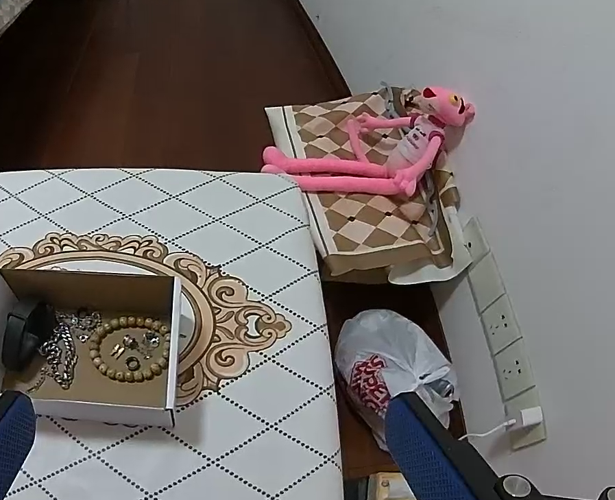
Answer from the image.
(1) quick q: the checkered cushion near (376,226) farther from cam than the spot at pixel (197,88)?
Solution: No
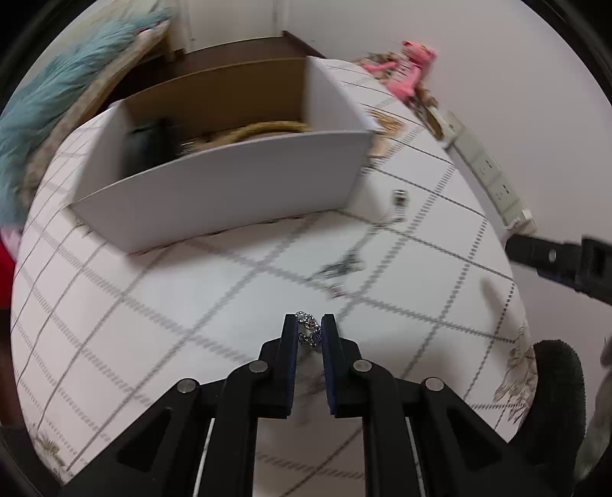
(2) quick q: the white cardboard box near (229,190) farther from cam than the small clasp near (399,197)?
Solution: No
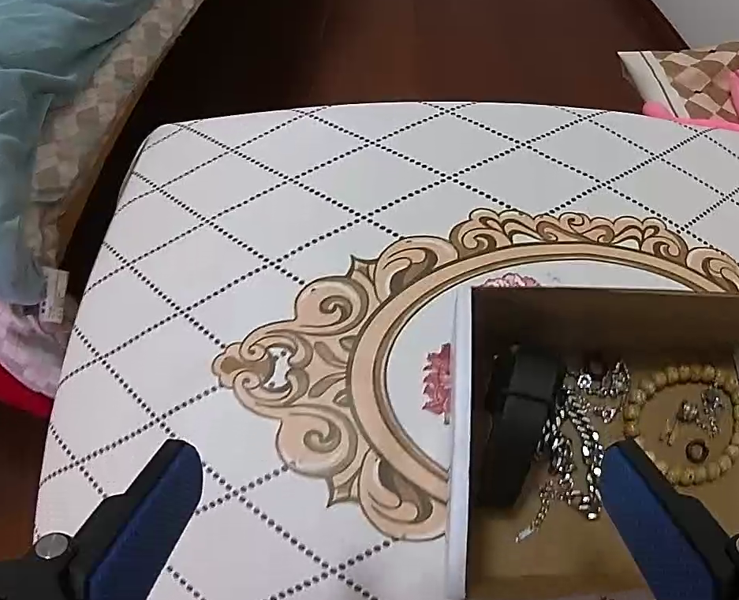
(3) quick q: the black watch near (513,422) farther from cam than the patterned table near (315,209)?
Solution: No
